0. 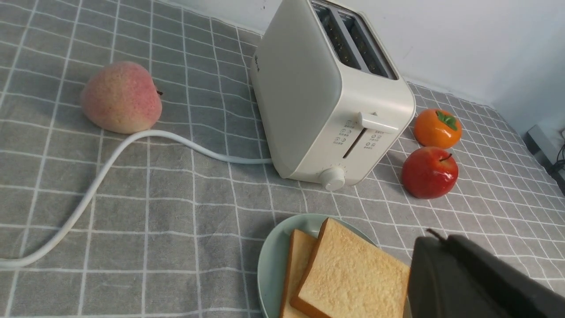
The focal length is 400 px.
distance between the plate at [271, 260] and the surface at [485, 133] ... 79.6 centimetres
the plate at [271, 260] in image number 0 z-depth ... 41.2 centimetres
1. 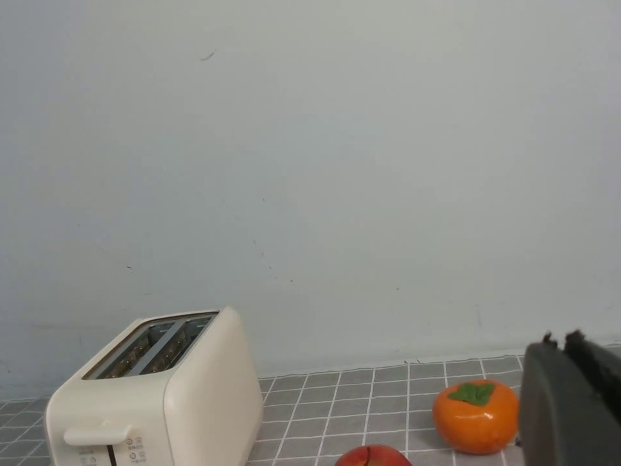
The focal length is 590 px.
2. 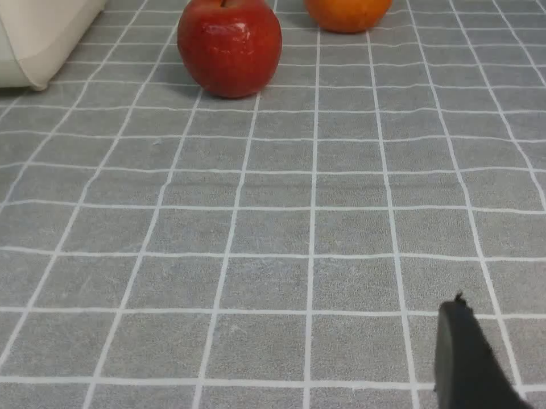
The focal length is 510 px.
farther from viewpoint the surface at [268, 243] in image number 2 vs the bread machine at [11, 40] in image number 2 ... the bread machine at [11, 40] in image number 2
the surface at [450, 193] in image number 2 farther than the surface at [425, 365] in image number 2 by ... 8.7 centimetres
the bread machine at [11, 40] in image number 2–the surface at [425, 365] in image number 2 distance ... 35.5 centimetres
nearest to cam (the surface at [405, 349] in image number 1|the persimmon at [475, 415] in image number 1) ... the persimmon at [475, 415] in image number 1
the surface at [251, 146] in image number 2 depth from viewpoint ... 37.4 centimetres
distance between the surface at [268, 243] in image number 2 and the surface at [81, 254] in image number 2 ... 10.6 centimetres
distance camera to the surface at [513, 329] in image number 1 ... 77.9 centimetres
